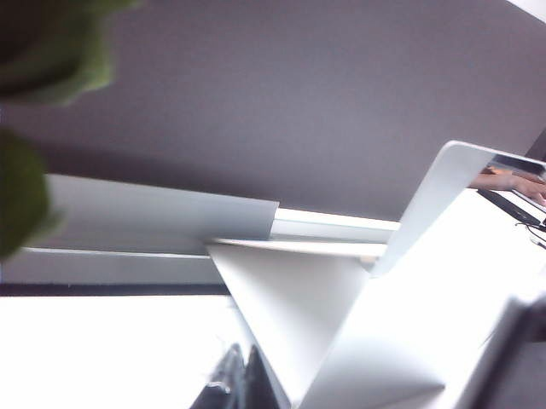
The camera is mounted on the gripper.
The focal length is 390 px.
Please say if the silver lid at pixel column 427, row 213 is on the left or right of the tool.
Right
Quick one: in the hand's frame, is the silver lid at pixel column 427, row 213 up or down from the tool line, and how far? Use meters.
0.024 meters down
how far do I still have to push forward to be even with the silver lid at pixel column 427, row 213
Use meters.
Roughly 0.114 meters
